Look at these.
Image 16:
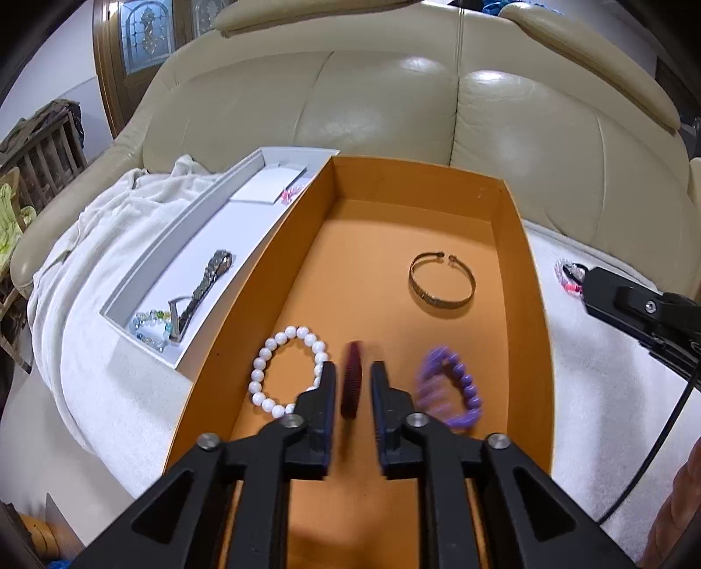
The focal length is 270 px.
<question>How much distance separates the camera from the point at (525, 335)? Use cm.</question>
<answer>~16.8 cm</answer>
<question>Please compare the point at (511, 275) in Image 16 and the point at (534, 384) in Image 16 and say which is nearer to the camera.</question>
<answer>the point at (534, 384) in Image 16</answer>
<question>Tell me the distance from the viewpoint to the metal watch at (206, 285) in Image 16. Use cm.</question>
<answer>~23.4 cm</answer>
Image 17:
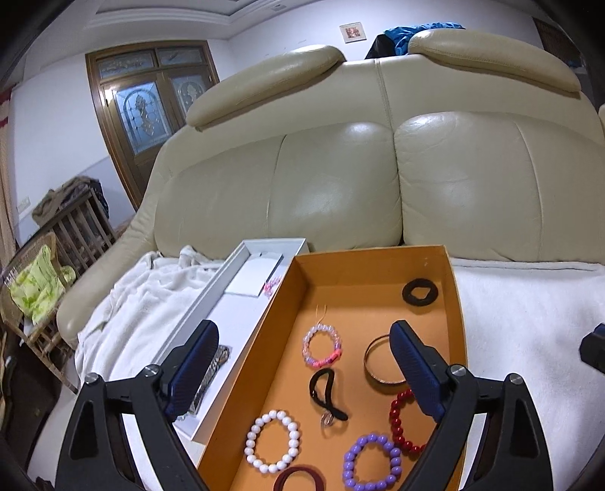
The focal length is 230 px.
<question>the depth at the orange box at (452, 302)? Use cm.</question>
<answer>~20.5 cm</answer>
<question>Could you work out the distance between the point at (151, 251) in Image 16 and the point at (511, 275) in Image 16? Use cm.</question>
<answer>~36.7 cm</answer>
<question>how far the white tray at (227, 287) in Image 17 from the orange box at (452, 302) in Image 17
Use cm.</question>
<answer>~35.2 cm</answer>
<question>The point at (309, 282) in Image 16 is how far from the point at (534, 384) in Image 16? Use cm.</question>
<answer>~19.9 cm</answer>
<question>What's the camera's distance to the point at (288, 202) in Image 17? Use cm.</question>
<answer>~42.6 cm</answer>
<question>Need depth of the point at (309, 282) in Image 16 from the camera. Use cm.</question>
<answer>~24.1 cm</answer>
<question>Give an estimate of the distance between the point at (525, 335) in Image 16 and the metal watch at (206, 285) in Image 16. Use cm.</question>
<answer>~27.9 cm</answer>
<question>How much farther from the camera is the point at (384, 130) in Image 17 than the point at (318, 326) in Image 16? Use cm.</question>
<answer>18.3 cm</answer>
